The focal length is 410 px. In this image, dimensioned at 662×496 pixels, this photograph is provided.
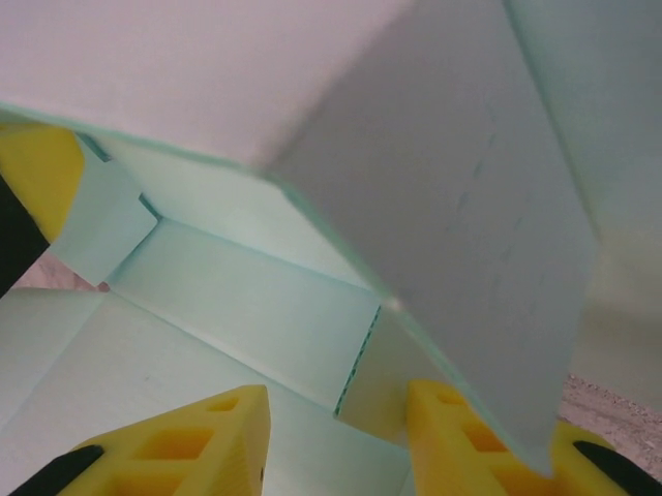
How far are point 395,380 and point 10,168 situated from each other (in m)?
0.120

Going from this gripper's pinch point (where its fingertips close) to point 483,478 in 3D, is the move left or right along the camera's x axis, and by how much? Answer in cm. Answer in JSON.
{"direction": "right", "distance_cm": 2.0}

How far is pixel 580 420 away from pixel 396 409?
14.3cm

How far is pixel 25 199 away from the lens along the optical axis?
118mm

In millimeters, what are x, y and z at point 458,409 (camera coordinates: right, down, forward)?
(24, 30, 75)

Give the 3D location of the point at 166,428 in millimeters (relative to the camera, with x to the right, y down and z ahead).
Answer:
(-30, 32, 72)

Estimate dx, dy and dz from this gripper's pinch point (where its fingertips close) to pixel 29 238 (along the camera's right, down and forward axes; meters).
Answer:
(-0.093, -0.039, 0.029)

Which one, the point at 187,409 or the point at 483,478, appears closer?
the point at 483,478

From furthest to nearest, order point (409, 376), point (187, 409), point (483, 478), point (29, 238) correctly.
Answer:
point (29, 238), point (409, 376), point (187, 409), point (483, 478)

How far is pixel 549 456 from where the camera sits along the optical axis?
0.198ft

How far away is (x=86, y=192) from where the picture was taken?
14.7 cm

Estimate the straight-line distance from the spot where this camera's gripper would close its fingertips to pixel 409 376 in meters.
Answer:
0.019

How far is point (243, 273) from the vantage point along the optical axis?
0.516 feet

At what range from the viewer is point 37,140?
0.122m

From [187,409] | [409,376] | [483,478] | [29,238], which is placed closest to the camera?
[483,478]

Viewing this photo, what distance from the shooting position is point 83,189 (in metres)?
0.146

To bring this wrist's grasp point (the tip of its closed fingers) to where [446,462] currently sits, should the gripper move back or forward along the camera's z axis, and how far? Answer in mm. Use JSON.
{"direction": "back", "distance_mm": 29}

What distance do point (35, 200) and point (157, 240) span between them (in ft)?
0.191

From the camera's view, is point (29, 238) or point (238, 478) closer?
point (238, 478)

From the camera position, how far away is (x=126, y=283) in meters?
0.171

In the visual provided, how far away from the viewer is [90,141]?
5.66 inches

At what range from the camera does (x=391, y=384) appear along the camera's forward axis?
0.098m

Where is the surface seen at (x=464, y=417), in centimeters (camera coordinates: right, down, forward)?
(2.4, 3.1, 7.3)

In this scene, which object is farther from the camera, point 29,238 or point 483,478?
point 29,238

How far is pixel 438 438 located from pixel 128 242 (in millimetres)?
149

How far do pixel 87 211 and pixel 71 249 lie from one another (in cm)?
1.5
